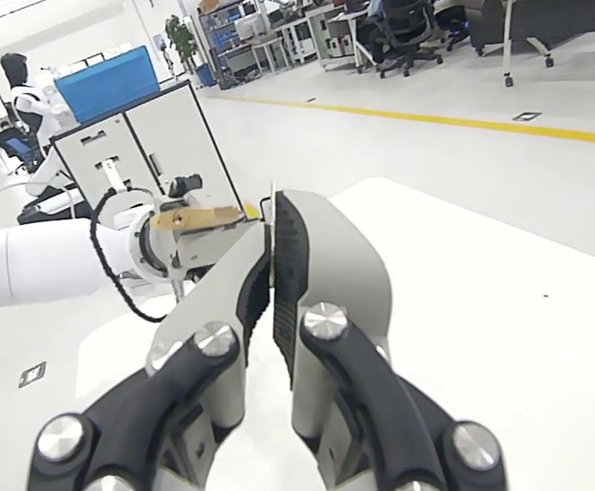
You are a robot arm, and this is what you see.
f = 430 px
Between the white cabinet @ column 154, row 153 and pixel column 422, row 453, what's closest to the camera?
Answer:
Pixel column 422, row 453.
